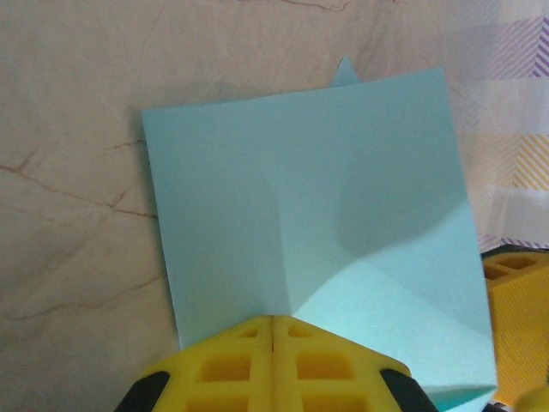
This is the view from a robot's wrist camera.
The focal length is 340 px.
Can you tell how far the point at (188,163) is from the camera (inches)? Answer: 2.6 in.
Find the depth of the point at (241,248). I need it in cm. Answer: 7.9 cm.
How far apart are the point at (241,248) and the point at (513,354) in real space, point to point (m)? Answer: 0.105 m.
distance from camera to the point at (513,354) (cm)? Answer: 11.4 cm.
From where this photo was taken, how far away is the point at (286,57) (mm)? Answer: 85 mm.
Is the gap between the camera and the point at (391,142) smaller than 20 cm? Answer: Yes.
